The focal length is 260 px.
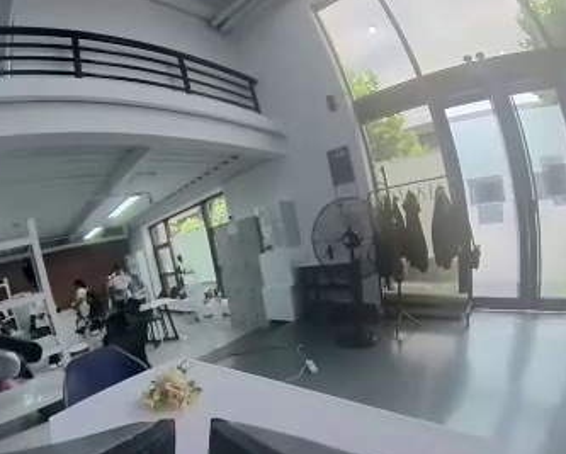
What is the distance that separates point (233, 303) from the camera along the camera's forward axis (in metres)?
4.316

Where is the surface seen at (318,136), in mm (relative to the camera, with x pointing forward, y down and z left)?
(3871, -1280, -538)

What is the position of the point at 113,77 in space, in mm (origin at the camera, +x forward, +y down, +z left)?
(2279, -1741, 1637)

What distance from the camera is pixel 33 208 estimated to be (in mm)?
2959

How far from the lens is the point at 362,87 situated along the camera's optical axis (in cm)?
373.6

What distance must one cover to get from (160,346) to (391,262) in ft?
12.453

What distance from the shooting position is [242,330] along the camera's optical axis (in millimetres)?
4014

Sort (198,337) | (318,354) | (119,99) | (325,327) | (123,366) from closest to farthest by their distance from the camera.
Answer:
(123,366)
(119,99)
(318,354)
(325,327)
(198,337)

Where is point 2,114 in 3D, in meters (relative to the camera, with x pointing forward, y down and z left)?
(1.175, -1.045, 1.935)

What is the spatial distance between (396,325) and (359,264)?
2.858 feet

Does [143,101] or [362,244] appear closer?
[143,101]

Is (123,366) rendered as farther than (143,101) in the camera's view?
No

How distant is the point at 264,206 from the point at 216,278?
222.0cm

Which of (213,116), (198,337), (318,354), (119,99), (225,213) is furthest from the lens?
(225,213)

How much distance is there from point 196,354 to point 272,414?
3191 mm

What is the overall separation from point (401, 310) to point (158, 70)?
4122mm

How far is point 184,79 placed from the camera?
3058 mm

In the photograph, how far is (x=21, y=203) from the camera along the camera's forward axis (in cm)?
261.7

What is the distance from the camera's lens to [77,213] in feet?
13.539

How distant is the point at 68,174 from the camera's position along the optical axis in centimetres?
269.1

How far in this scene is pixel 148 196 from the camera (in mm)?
4161

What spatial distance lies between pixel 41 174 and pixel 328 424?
12.377ft
